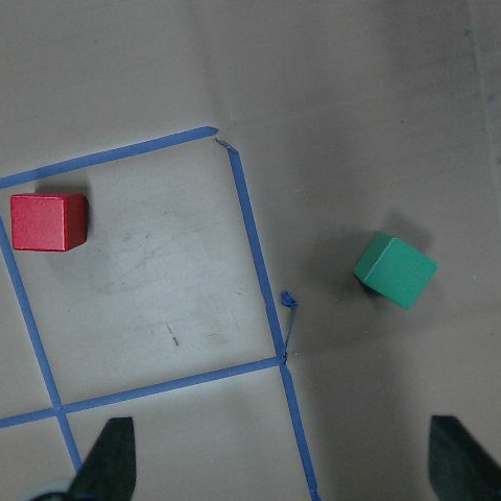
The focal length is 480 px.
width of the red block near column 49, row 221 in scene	7 centimetres
